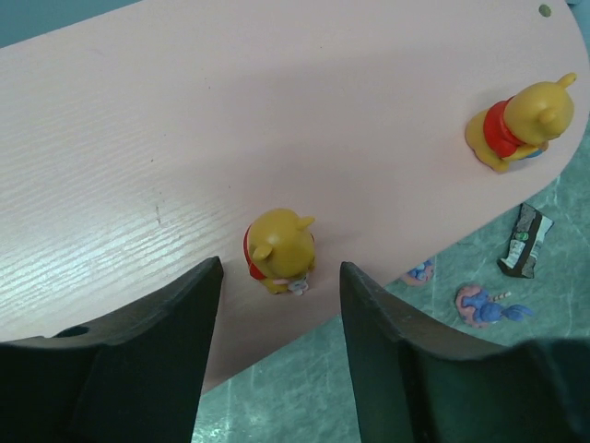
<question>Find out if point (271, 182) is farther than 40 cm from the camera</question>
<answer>no</answer>
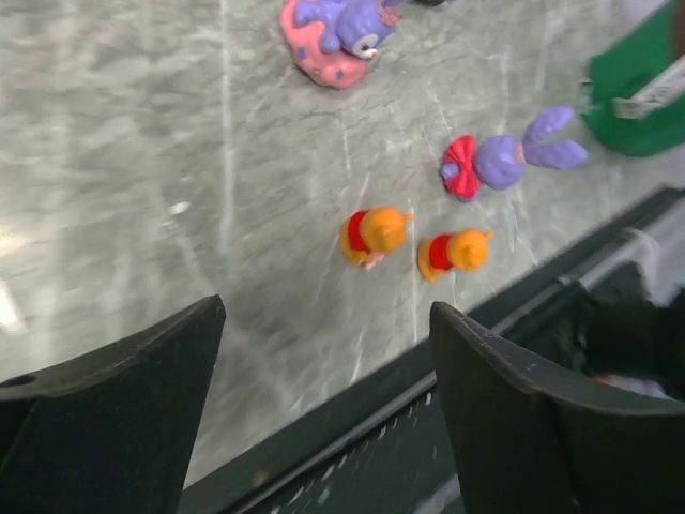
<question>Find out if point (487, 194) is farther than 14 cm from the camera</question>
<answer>yes</answer>
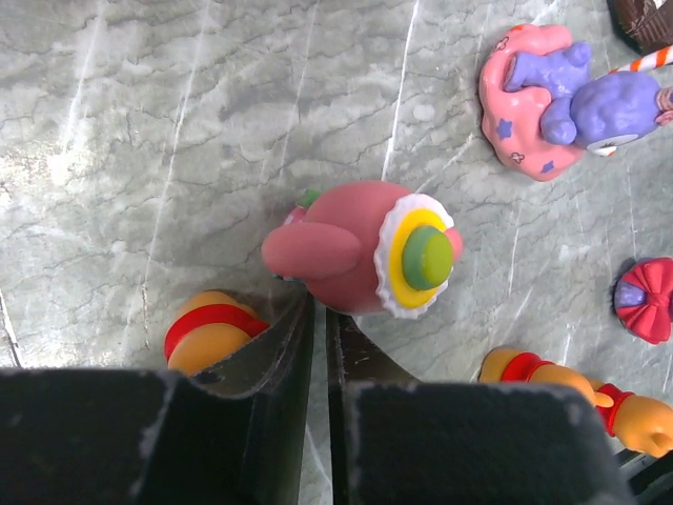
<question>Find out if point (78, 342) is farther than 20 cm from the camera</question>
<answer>no</answer>
